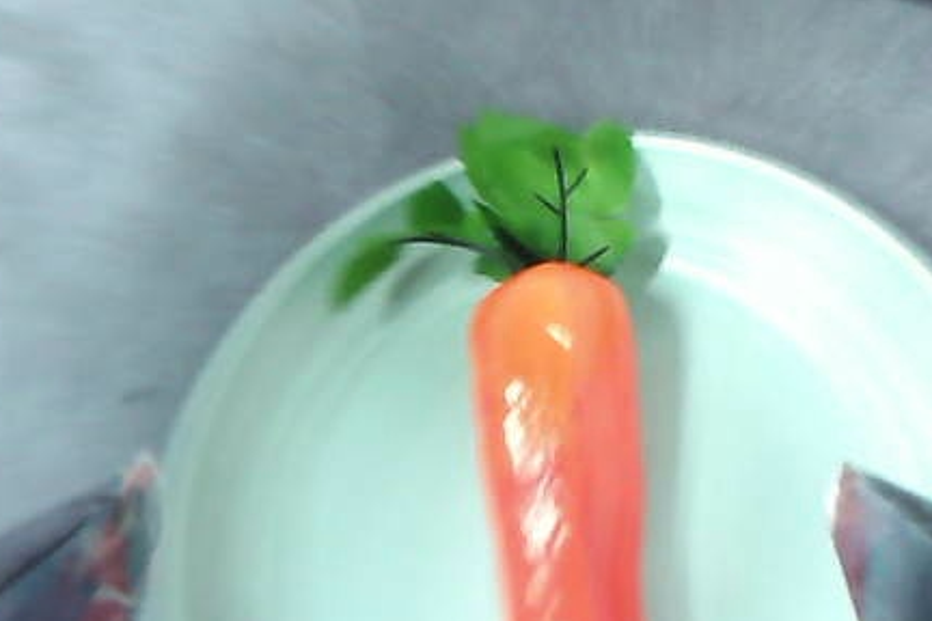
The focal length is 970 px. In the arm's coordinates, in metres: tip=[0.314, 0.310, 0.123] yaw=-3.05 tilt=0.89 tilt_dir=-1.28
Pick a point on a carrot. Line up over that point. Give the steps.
Carrot: at (562, 479)
Going straight down, the gripper lands at: (591, 609)
Error right in the image ≈ -0.004 m
Error up in the image ≈ 0.025 m
Image right, in the arm's axes = (cos(yaw), sin(yaw)) = (cos(-3.05), sin(-3.05)) = (-0.996, -0.091)
Image up, in the arm's axes = (-sin(yaw), cos(yaw)) = (0.091, -0.996)
Move = error right · image right + error up · image up = -0.004 · (-0.996, -0.091) + 0.025 · (0.091, -0.996) = (0.006, -0.025) m
Target = tip + move = (0.314, 0.310) + (0.006, -0.025) = (0.320, 0.285) m
Distance to move = √(0.006² + (-0.025)²) = 0.026 m
Lined up before moving (within 0.02 m)? 0.026 ≥ 0.02, so no
